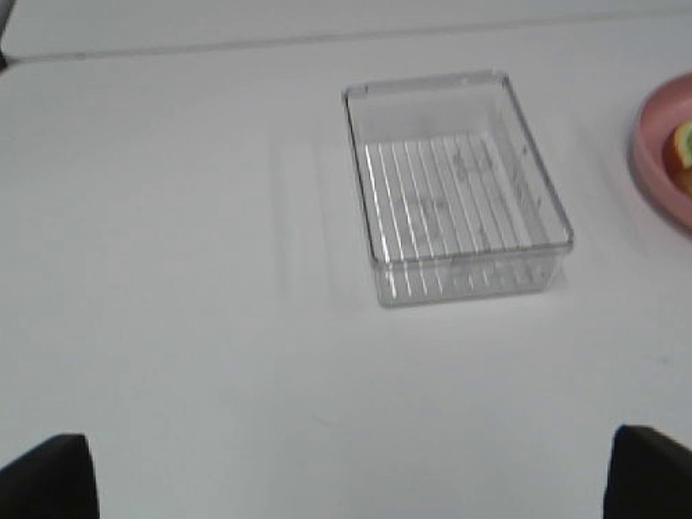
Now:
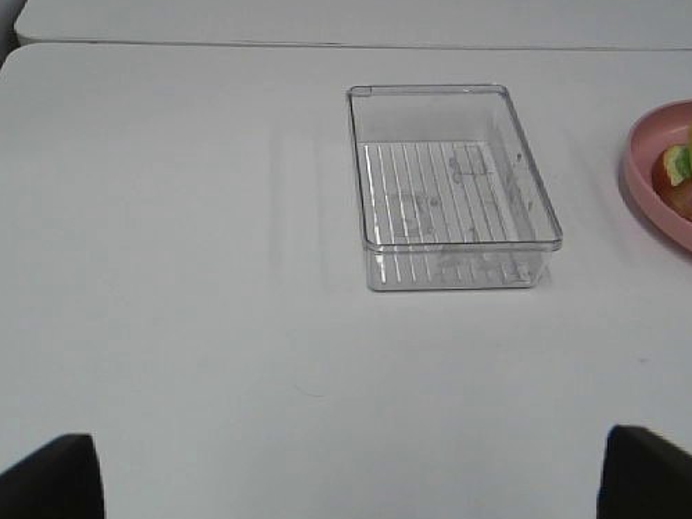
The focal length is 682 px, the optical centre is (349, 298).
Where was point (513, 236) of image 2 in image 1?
[524, 237]
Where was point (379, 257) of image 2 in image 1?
[388, 274]
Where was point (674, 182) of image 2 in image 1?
[687, 164]
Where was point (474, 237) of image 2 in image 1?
[484, 241]
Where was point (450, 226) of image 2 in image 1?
[457, 230]
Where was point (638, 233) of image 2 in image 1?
[652, 221]
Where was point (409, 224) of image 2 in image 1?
[416, 230]
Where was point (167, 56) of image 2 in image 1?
[155, 66]
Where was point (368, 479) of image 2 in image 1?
[392, 508]
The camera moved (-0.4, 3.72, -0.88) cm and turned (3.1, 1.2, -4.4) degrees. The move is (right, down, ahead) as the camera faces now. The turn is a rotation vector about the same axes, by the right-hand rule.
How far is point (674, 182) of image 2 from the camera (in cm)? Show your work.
In image 1: (687, 164)
Lens distortion: small
Corrected for the turn = (687, 164) rotated by (-3.1, -1.2, 4.4) degrees = (674, 228)
Parallax in y = 228 − 182 = 46 px
Pixels from centre = 228 − 298 = -70 px
Depth = (focal length × move down − pixels from centre × move ahead) ÷ parallax = (682 × 3.72 − (-70) × (-0.88)) ÷ 46 = (2537.04 − 61.6) ÷ 46 = 2475.44 ÷ 46 = 53.8 cm
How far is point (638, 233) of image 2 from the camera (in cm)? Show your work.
In image 1: (652, 221)
Lens distortion: small
Corrected for the turn = (652, 221) rotated by (-3.1, -1.2, 4.4) degrees = (638, 281)
Parallax in y = 281 − 233 = 48 px
Pixels from centre = 281 − 298 = -17 px
Depth = (focal length × move down − pixels from centre × move ahead) ÷ parallax = (682 × 3.72 − (-17) × (-0.88)) ÷ 48 = (2537.04 − 14.96) ÷ 48 = 2522.08 ÷ 48 = 52.5 cm
